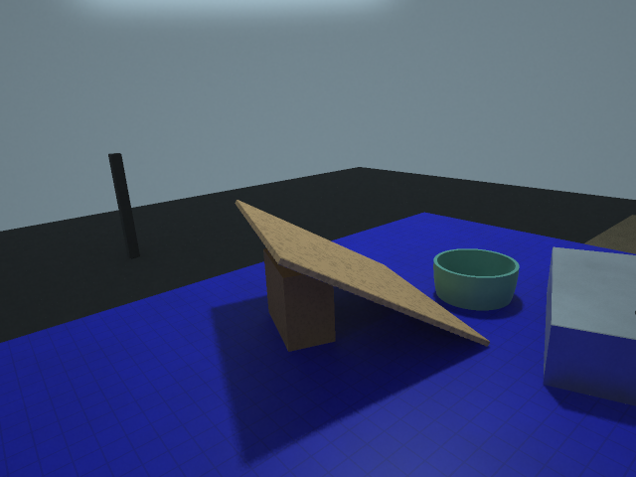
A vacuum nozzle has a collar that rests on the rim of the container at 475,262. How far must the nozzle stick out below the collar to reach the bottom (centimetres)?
2.7
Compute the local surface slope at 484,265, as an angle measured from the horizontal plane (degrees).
85
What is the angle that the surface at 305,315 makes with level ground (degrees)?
90
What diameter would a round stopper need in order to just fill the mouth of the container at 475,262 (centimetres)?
6.7
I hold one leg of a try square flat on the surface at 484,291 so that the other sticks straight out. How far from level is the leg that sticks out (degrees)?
5
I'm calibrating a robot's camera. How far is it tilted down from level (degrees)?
18
